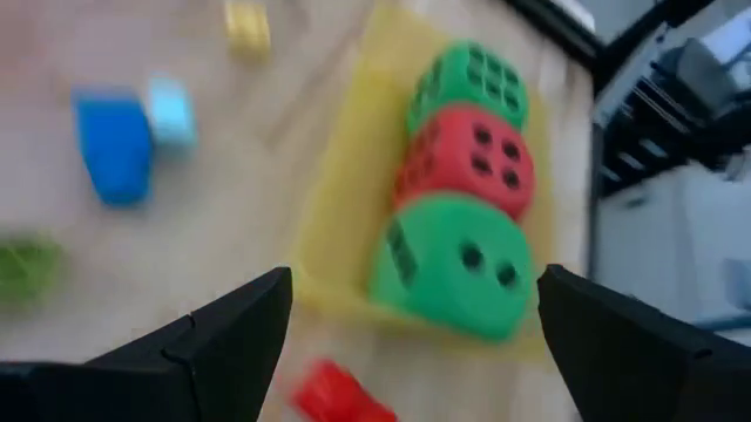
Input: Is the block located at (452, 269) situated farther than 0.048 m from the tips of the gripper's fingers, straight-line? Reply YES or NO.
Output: YES
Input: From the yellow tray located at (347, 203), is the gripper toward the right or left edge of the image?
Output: right
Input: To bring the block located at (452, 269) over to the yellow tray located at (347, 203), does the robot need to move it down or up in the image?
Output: up
